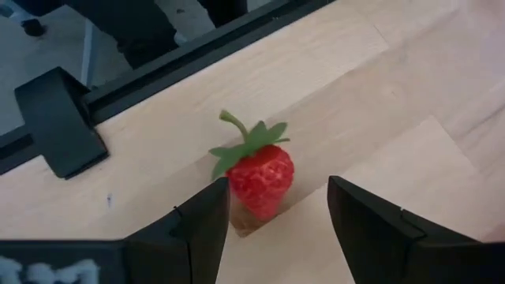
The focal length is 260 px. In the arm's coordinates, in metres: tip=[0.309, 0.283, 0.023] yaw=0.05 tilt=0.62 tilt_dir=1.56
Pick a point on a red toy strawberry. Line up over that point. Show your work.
Red toy strawberry: at (255, 162)
Where the gripper would land: (278, 186)
Gap right in the image ≈ -0.010 m
Gap up in the image ≈ 0.009 m
Image right, in the arm's axes = (cos(yaw), sin(yaw)) = (cos(0.05), sin(0.05)) = (0.999, 0.050)
Image up, in the arm's axes = (-sin(yaw), cos(yaw)) = (-0.050, 0.999)
Move = gap right × image right + gap up × image up = -0.010 × (0.999, 0.050) + 0.009 × (-0.050, 0.999) = (-0.010, 0.008) m
Target = tip + move = (0.309, 0.283) + (-0.010, 0.008) = (0.299, 0.291) m
Length of the move = √((-0.010)² + 0.008²) = 0.013 m
Lined up before moving (within 0.02 m)? 0.013 < 0.02, so yes
